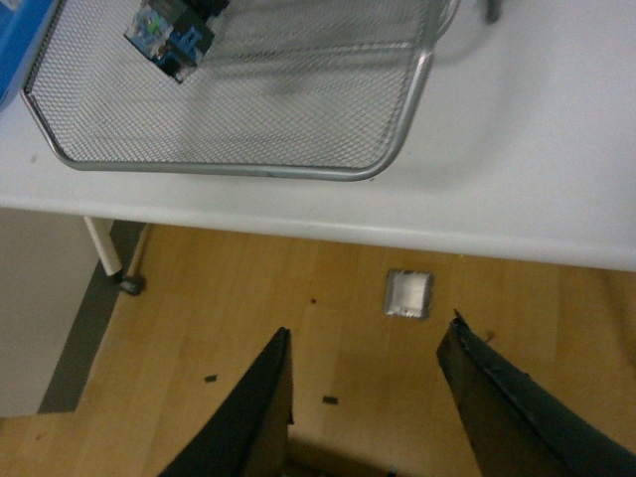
Side to side, the width of the metal floor plate is about 10.5 cm.
The table leg has a depth from the camera of 116.9 cm.
From the camera's viewpoint, the farther of the button and the metal floor plate is the metal floor plate.
